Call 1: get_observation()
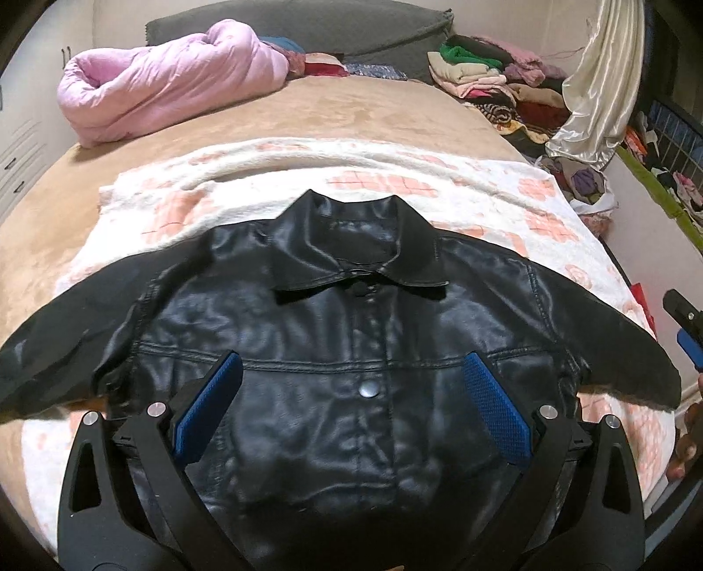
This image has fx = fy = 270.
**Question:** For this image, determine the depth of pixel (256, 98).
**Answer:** ~78.3 centimetres

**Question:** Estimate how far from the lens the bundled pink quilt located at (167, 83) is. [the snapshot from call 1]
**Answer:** ~49.5 centimetres

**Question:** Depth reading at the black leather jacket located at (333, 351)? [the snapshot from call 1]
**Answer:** ~22.8 centimetres

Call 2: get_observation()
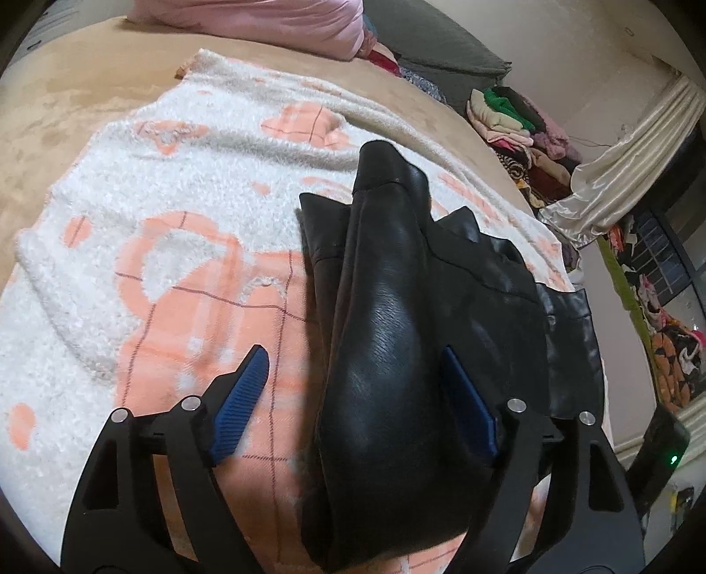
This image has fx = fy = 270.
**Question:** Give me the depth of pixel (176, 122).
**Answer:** ~16.4 centimetres

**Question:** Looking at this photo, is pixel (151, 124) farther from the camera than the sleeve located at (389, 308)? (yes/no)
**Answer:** Yes

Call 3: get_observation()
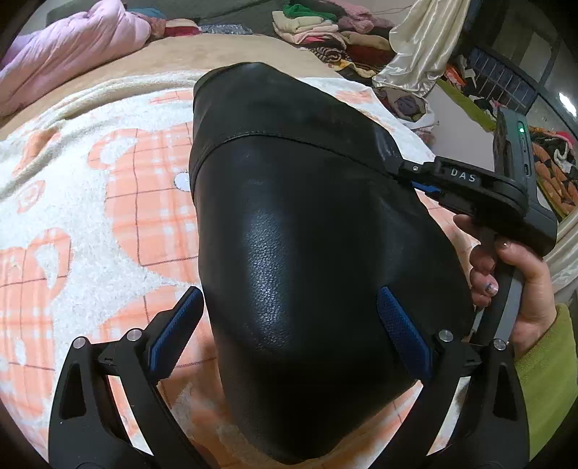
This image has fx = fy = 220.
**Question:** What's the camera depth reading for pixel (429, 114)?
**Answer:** ~113.1 centimetres

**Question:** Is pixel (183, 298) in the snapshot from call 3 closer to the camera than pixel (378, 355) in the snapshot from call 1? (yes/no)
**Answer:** Yes

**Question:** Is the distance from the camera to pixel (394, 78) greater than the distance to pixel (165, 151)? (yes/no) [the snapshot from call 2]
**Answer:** Yes

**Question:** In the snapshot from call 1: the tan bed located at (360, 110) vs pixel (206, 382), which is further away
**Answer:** The tan bed located at (360, 110)

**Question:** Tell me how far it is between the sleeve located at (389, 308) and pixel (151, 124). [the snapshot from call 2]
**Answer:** ~23.7 centimetres

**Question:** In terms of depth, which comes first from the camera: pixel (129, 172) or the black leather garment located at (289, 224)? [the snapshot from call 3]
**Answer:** The black leather garment located at (289, 224)

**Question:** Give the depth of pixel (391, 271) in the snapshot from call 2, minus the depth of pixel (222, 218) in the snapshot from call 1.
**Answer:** -21.0 centimetres

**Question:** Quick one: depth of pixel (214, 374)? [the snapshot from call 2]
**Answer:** ~11.1 centimetres

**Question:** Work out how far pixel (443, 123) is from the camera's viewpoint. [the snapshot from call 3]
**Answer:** ~127.2 centimetres

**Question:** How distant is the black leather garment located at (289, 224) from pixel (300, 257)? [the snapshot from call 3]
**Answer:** ~1.7 centimetres

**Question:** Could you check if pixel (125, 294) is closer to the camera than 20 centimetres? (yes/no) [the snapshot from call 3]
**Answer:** Yes

